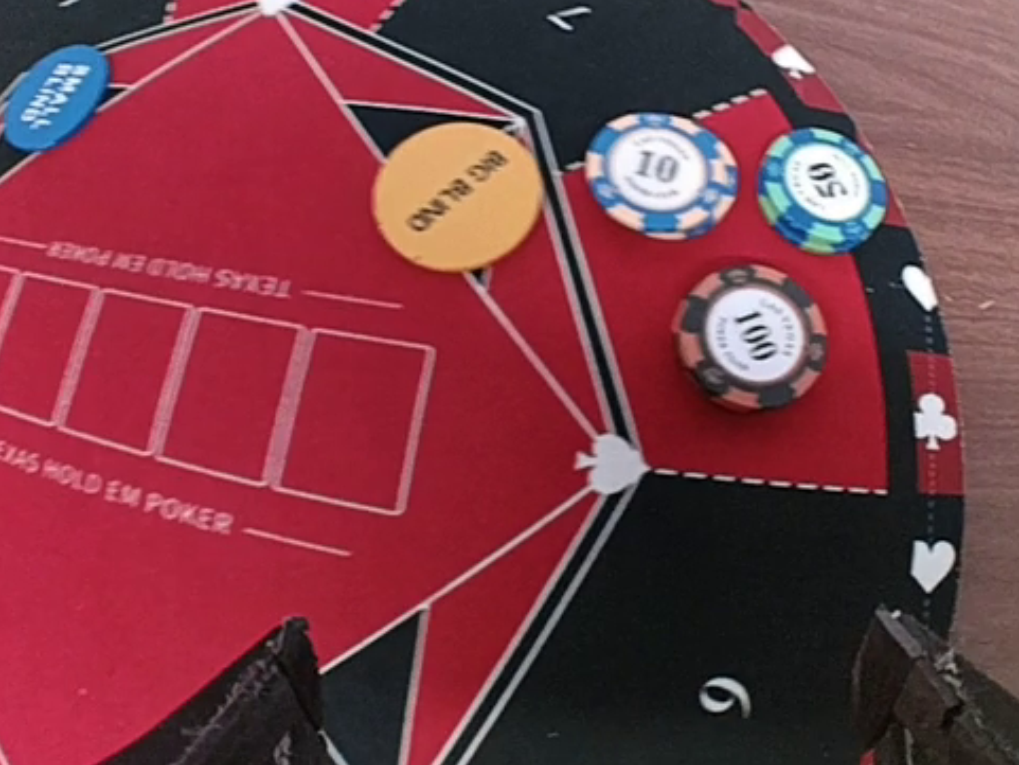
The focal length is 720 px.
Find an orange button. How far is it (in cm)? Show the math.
Position in the image: (456, 196)
Endpoints: (373, 198), (541, 198)
Size in the image = 541 - 373 = 168 px
Real size ≈ 4.9 cm
Depth = focal length * real size / size in the image = 720 * 4.9 / 168 = 21.0 cm
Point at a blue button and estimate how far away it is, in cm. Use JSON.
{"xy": [56, 96], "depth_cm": 21.2}
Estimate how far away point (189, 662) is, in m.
0.15
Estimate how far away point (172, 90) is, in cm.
22.0
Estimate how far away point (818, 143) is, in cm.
21.6
